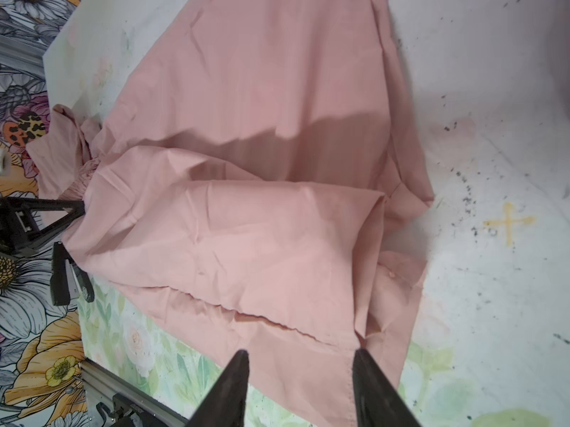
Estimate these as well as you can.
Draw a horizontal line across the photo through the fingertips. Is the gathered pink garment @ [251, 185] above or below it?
above
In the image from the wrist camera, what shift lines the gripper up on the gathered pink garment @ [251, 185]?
3.3 cm left, then 3.5 cm up
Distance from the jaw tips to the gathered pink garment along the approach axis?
approx. 10.1 cm
